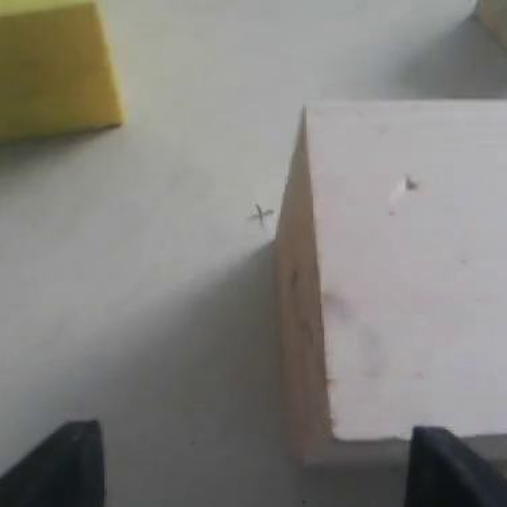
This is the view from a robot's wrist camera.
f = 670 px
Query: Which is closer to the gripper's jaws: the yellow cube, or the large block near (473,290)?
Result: the large block
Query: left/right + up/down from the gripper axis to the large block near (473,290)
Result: right 4.5 cm and up 2.2 cm
